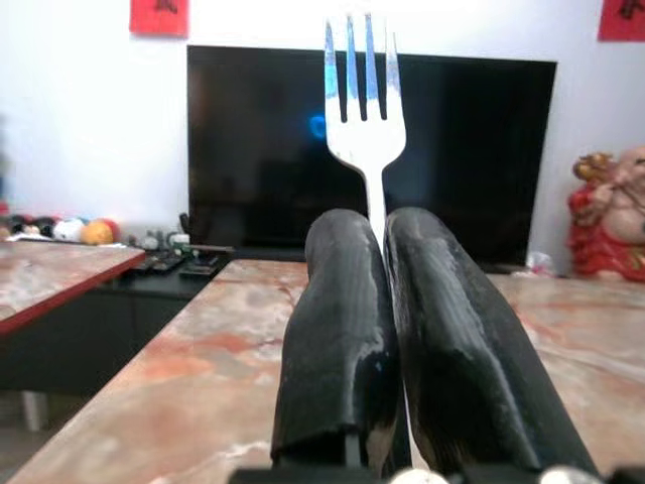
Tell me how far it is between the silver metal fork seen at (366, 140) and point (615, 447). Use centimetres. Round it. approx. 39 cm
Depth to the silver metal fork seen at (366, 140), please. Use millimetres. approx. 119 mm
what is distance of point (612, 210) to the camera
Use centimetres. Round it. approx. 118 cm
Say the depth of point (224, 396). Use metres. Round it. approx. 0.39 m
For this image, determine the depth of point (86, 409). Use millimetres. approx. 357 mm
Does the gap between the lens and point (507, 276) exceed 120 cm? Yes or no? no
